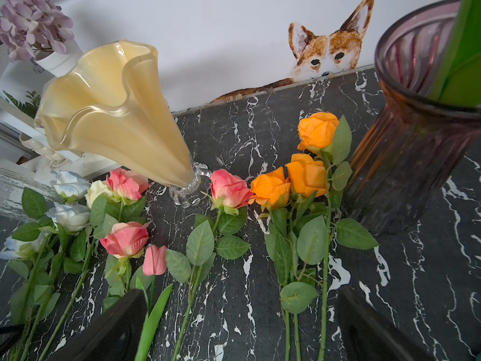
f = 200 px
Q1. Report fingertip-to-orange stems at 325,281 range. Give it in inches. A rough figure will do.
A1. 8 in.

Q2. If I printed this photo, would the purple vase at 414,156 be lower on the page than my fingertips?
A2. No.

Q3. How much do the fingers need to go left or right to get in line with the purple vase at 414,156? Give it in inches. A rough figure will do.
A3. 5 in right.

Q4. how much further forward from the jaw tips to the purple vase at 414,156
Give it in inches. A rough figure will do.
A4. 4 in.

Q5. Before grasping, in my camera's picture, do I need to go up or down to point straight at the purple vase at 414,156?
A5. Up.

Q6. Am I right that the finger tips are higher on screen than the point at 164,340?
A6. Yes.

